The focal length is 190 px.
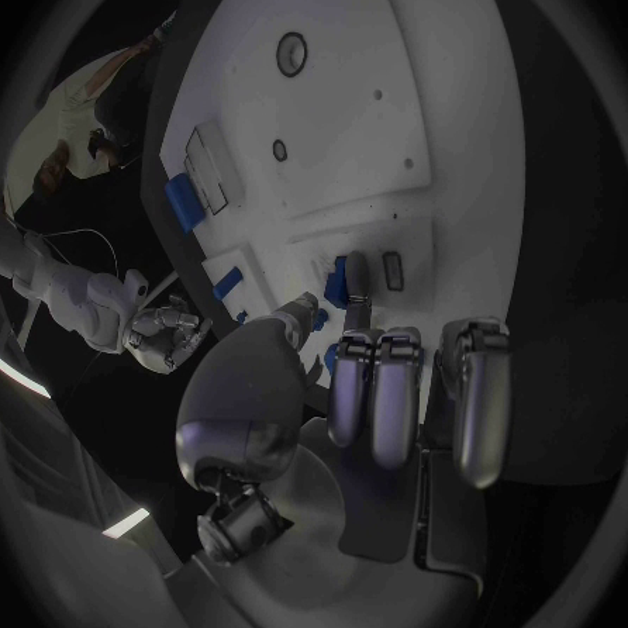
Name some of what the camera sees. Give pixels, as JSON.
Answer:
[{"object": "board", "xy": [403, 86]}]

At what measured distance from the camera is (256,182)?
5.93 inches

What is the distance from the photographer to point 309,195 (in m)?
0.121

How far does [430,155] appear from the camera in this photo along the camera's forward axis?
0.073 meters

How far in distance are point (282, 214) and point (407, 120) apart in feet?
0.348

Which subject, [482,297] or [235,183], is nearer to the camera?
[482,297]

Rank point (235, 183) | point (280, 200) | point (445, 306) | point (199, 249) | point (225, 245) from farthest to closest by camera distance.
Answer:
1. point (199, 249)
2. point (225, 245)
3. point (235, 183)
4. point (280, 200)
5. point (445, 306)

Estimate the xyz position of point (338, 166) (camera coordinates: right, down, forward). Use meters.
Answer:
(0.014, -0.068, 0.098)

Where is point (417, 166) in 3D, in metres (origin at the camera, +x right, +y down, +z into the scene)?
(0.050, -0.057, 0.075)

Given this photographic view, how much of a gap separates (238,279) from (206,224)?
0.099 m

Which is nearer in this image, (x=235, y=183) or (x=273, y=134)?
(x=273, y=134)

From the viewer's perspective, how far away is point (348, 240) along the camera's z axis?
12.4cm

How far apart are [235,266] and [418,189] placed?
0.211 meters

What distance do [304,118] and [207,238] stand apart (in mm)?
242

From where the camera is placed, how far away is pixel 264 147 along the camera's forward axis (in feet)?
0.385

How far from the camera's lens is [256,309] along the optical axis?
26.5 centimetres

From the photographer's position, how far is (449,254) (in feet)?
0.308

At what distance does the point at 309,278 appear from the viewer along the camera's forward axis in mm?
169
